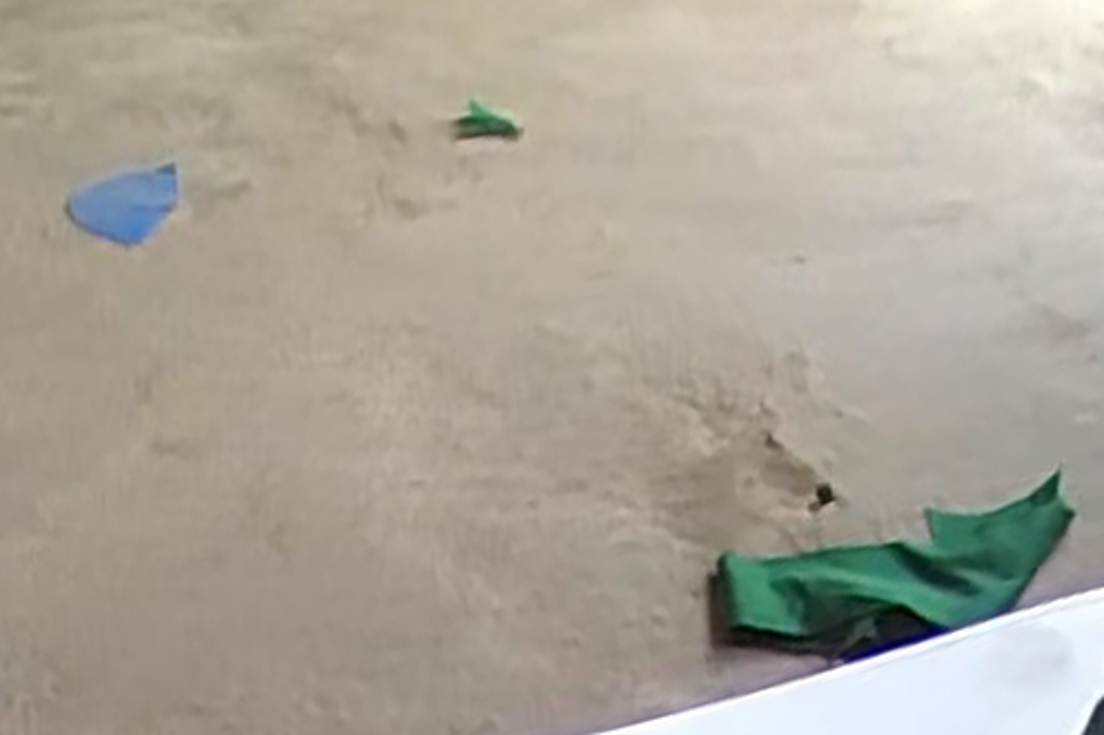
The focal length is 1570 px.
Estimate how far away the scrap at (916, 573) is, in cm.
95.3
